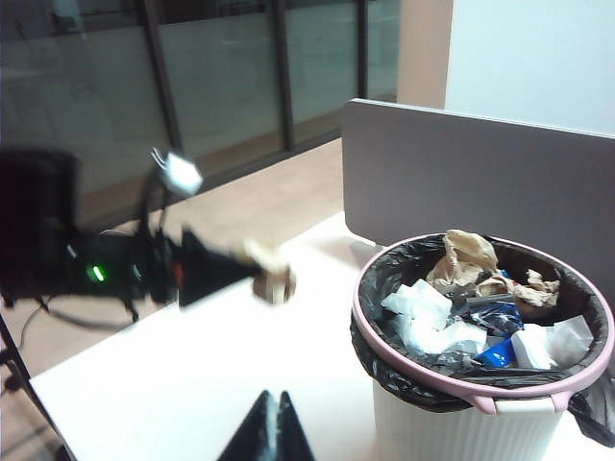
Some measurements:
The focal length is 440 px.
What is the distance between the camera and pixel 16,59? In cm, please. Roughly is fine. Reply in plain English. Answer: Measured from the camera, pixel 16,59 is 229 cm away.
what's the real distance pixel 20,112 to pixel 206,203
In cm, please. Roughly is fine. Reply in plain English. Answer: The Euclidean distance from pixel 20,112 to pixel 206,203 measures 120 cm.
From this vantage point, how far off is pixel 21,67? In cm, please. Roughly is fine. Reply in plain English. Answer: The camera sees pixel 21,67 at a depth of 232 cm.
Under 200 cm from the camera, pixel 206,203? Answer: no
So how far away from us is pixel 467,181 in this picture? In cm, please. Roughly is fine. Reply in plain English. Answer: Pixel 467,181 lies at roughly 78 cm from the camera.
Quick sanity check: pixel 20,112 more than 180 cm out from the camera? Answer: yes
